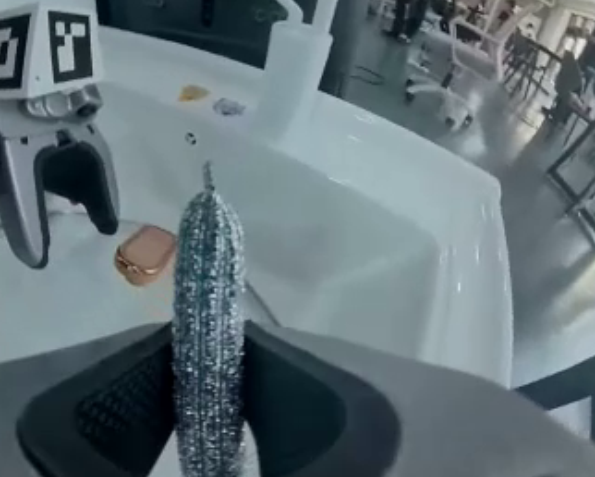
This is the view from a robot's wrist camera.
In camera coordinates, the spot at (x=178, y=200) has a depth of 364mm.
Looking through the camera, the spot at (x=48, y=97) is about 123mm away.
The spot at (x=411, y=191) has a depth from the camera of 286mm.
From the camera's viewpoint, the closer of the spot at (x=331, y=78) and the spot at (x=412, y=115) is the spot at (x=331, y=78).
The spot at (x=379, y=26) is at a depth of 2537mm.
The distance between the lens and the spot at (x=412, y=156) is 305mm.
